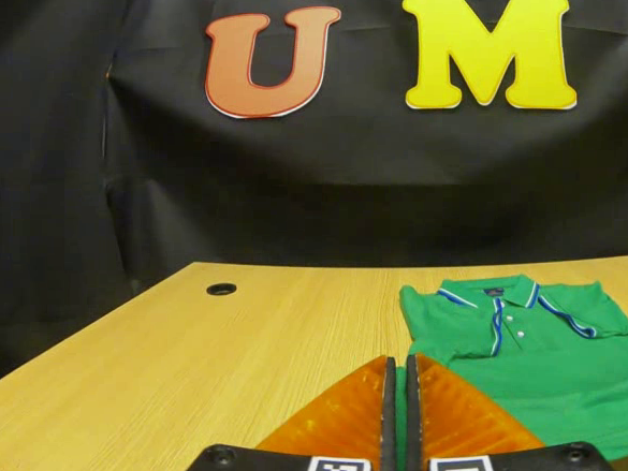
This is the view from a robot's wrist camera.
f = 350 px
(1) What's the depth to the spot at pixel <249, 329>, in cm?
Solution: 43.8
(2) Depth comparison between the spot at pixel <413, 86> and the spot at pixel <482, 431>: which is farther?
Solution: spot at pixel <413, 86>
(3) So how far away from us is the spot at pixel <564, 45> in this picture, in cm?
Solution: 43.5
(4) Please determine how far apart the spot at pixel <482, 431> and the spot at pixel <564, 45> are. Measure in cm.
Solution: 73.5
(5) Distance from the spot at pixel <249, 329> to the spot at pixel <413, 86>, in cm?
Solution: 53.4
